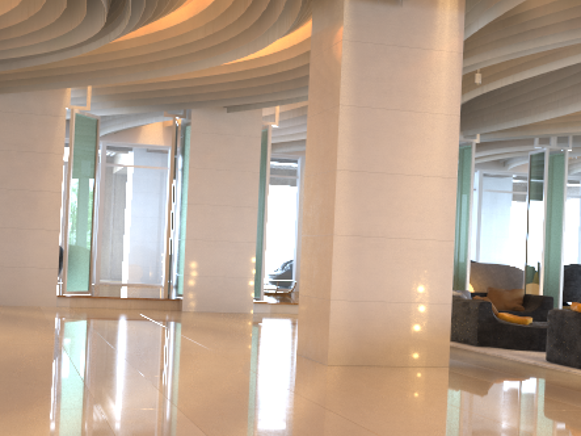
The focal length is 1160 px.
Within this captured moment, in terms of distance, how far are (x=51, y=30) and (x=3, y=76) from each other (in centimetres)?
495

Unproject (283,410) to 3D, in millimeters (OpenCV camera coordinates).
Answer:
(-40, 1275, 7731)

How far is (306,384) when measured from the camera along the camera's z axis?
9404mm

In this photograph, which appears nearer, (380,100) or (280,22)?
(380,100)

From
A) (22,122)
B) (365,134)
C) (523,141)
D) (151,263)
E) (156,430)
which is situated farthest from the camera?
(151,263)

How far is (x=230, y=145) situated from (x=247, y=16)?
23.1 feet

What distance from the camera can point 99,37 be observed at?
1465 cm

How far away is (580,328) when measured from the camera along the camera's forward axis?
1155cm

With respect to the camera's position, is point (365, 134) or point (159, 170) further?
point (159, 170)

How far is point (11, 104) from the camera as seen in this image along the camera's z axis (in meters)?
20.1

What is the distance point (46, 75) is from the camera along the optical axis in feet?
61.1

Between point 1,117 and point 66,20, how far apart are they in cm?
619

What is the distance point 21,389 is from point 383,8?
5.18 m

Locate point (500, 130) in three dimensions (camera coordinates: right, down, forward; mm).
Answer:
(4014, -1672, 22028)

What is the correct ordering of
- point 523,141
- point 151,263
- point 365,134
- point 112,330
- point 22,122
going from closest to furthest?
point 365,134 < point 112,330 < point 22,122 < point 523,141 < point 151,263

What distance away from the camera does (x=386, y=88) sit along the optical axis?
1132 cm

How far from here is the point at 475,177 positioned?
98.4 feet

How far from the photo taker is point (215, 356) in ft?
38.3

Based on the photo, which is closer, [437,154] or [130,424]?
[130,424]

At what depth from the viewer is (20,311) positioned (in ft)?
60.0

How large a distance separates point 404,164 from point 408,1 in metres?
1.60

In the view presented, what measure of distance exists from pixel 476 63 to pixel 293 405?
7728mm

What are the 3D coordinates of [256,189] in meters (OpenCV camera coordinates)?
(-0.59, -0.50, 20.80)
